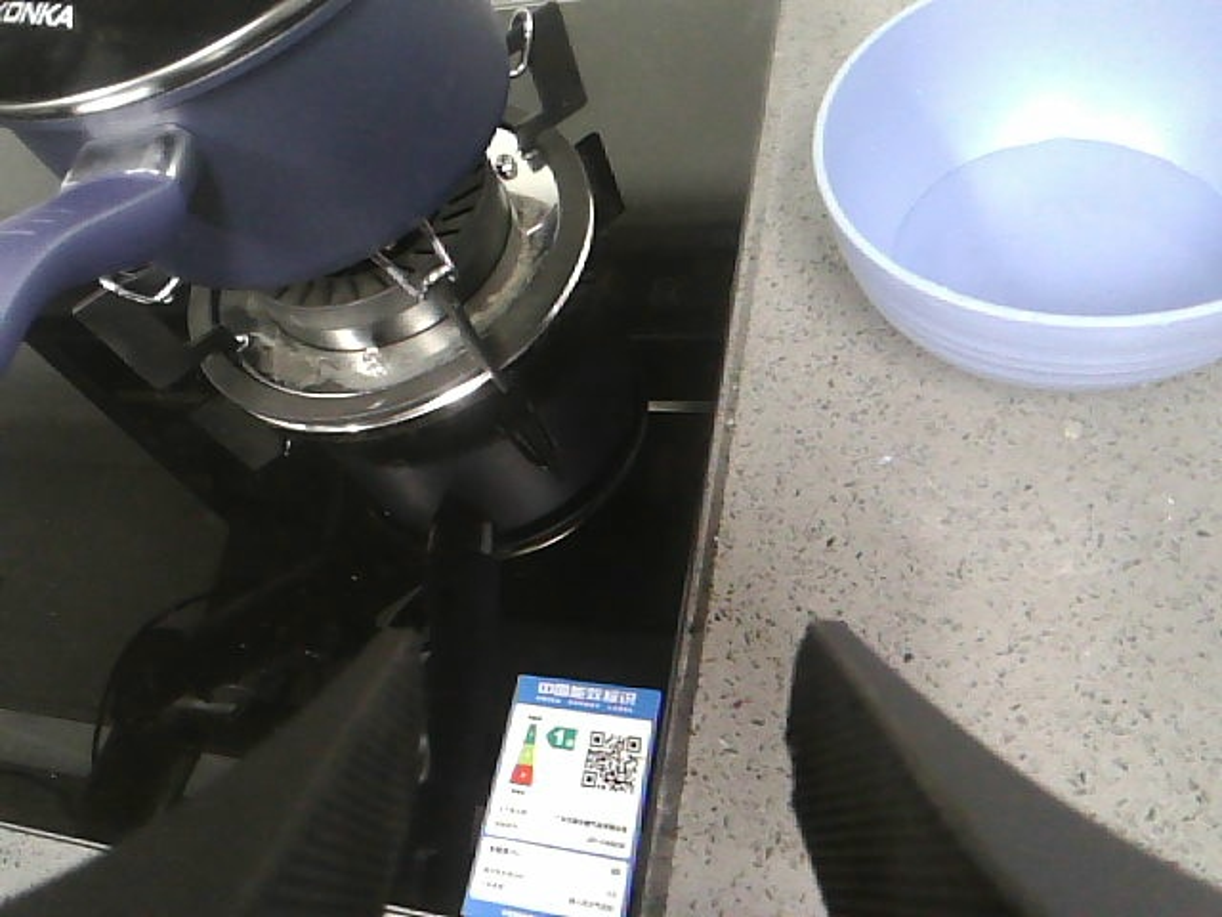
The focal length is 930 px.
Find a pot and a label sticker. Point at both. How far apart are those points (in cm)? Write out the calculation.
Pot: pixel (256, 144), depth ≈ 26.8 cm
Label sticker: pixel (566, 801), depth ≈ 26.6 cm
Difference across the image ≈ 20.6 cm
Depth difference = 26.8 - 26.6 = 0.2 cm
Straight-line distance = sqrt(difference across the image^2 + depth difference^2) = sqrt(20.6^2 + 0.2^2) = 20.6 cm
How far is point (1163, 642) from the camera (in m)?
0.255
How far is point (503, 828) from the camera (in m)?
0.266
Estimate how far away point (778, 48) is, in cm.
42.8
